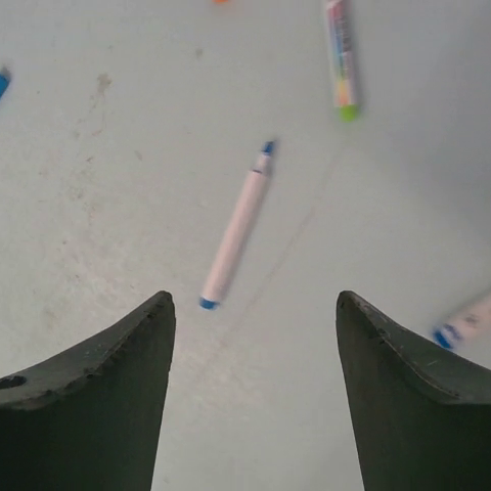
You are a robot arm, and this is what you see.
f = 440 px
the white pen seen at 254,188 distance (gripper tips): 13.7 centimetres
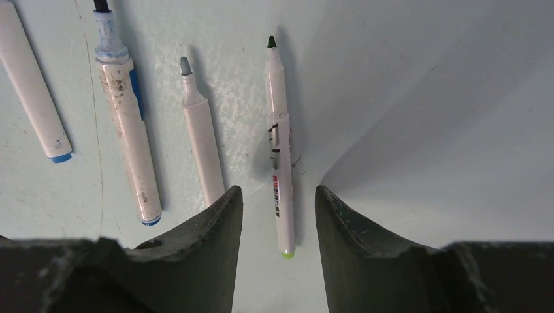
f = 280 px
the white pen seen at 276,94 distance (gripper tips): 5.5 centimetres
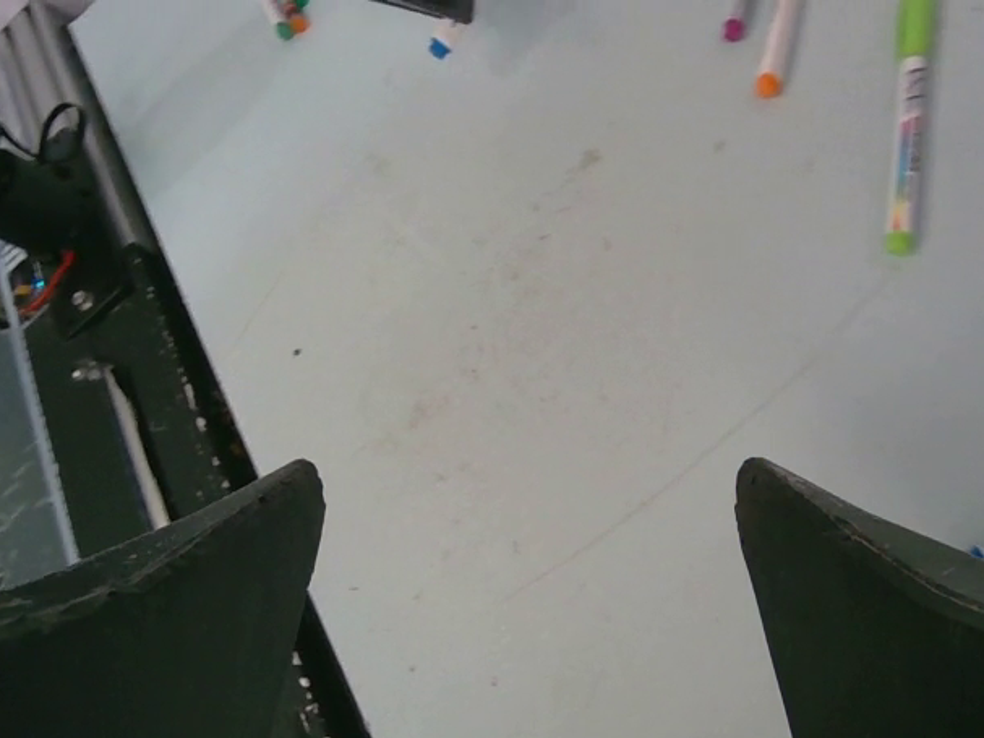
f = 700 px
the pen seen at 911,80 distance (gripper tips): 30.2 centimetres
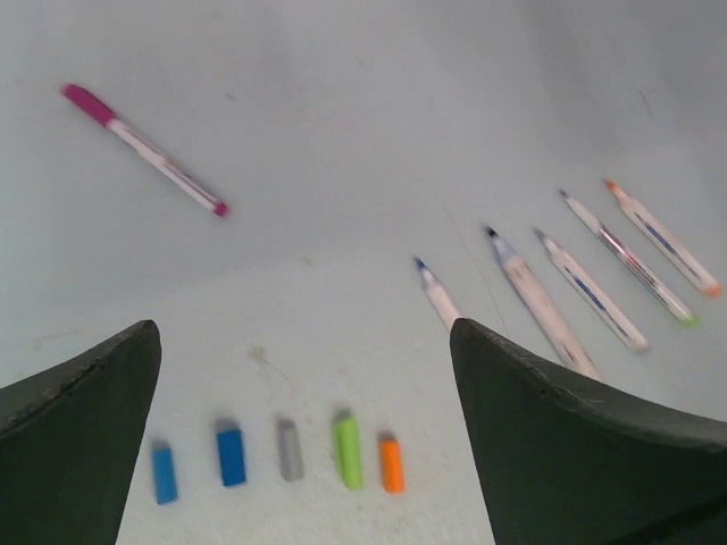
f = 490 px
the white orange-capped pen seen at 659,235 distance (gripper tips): 34.9 centimetres
